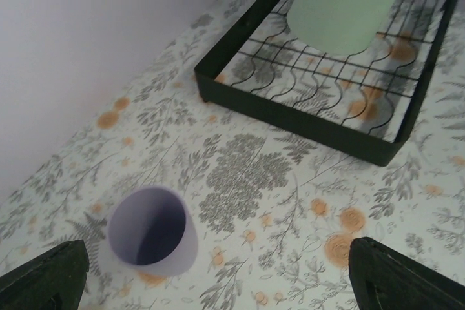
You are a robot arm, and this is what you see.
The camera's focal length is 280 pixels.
> Determine the left-right offset of the dish rack at (343, 100) from the fingertips.
1) left: 19.7cm
2) right: 19.7cm
2) right: 19.7cm
> How far ahead of the fingertips, along the gripper's axis, is the dish rack at (343, 100)?
1) 61.8cm
2) 20.1cm
3) 11.5cm
4) 35.3cm
4) 35.3cm
> How far forward is the smooth lavender tumbler at (152, 234), measured from the fingertips along where the gripper points?
1) 18.3cm
2) 10.7cm
1) 18.3cm
> Which way is the smooth lavender tumbler at (152, 234) from the fingertips, left or right, and how far?
1) right: 7.3cm
2) left: 7.3cm
2) left: 7.3cm
